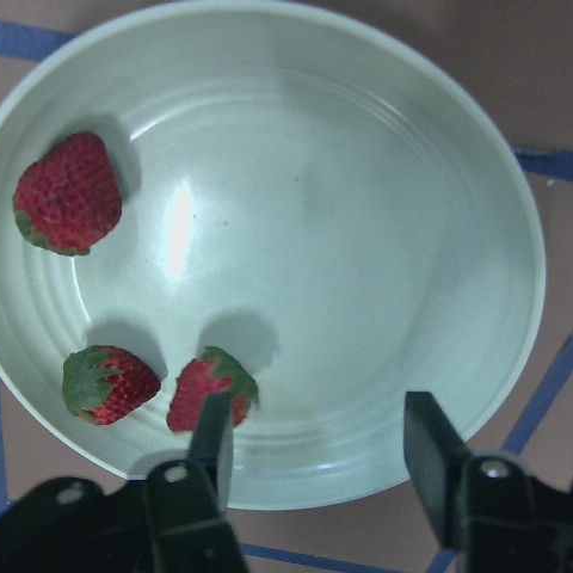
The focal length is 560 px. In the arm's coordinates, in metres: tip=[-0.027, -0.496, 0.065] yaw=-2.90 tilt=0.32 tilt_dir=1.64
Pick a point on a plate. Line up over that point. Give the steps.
Plate: at (330, 223)
Where the gripper would land: (321, 309)
Gap right in the picture ≈ 0.004 m
Gap up in the picture ≈ 0.035 m
Picture right, in the arm's axes = (cos(yaw), sin(yaw)) = (cos(-2.90), sin(-2.90)) = (-0.971, -0.239)
Picture up, in the arm's axes = (-sin(yaw), cos(yaw)) = (0.239, -0.971)
Move = gap right × picture right + gap up × picture up = 0.004 × (-0.971, -0.239) + 0.035 × (0.239, -0.971) = (0.004, -0.035) m
Target = tip + move = (-0.027, -0.496) + (0.004, -0.035) = (-0.023, -0.531) m
Distance to move = √(0.004² + (-0.035)²) = 0.035 m
Lined up to begin with (within 0.02 m)? 0.035 ≥ 0.02, so no
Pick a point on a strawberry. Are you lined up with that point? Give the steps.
Strawberry: at (67, 199)
Where the gripper would land: (321, 309)
Gap right in the picture ≈ -0.075 m
Gap up in the picture ≈ 0.055 m
Picture right, in the arm's axes = (cos(yaw), sin(yaw)) = (cos(-2.90), sin(-2.90)) = (-0.971, -0.239)
Picture up, in the arm's axes = (-sin(yaw), cos(yaw)) = (0.239, -0.971)
Move = gap right × picture right + gap up × picture up = -0.075 × (-0.971, -0.239) + 0.055 × (0.239, -0.971) = (0.086, -0.035) m
Target = tip + move = (-0.027, -0.496) + (0.086, -0.035) = (0.059, -0.531) m
Distance to move = √(0.086² + (-0.035)²) = 0.093 m
Lined up (within 0.02 m)? 0.093 ≥ 0.02, so no
